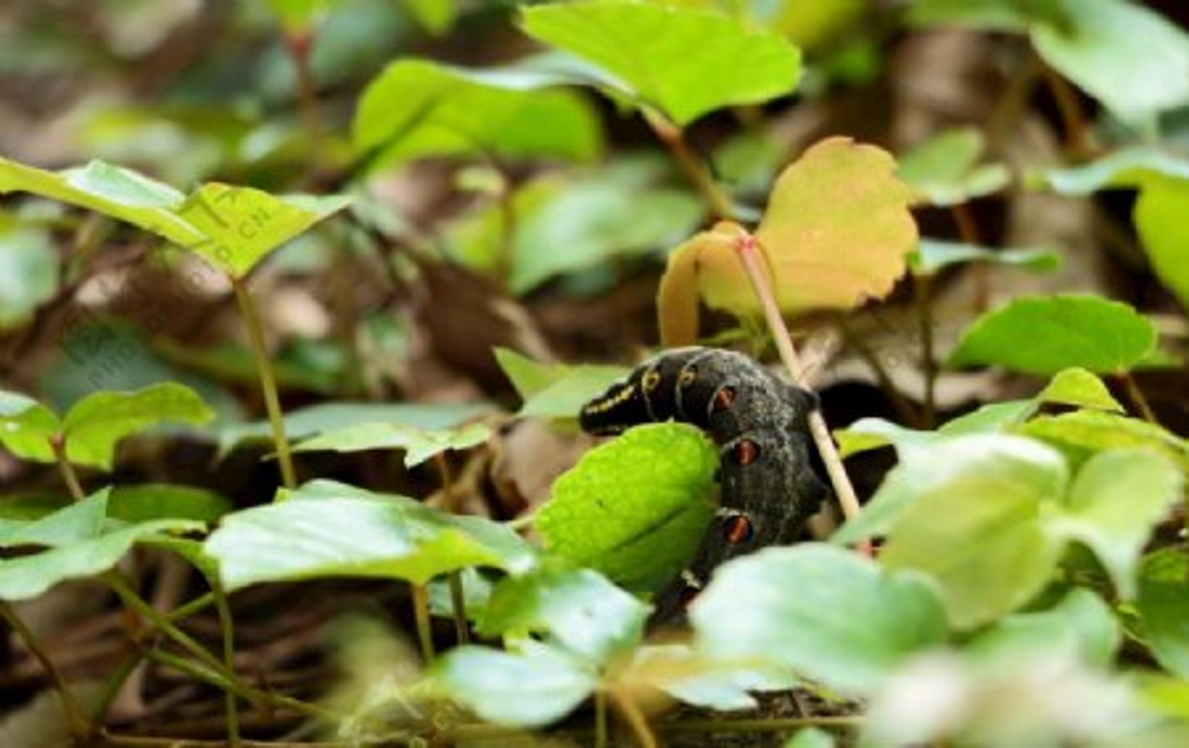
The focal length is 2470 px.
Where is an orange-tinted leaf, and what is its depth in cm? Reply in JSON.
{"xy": [836, 228], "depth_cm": 32.4}
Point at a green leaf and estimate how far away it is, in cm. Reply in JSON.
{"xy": [358, 540], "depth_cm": 26.2}
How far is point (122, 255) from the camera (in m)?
0.426
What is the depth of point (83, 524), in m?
0.287
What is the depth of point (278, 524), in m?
0.260
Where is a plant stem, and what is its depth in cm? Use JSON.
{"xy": [796, 374], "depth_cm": 31.8}
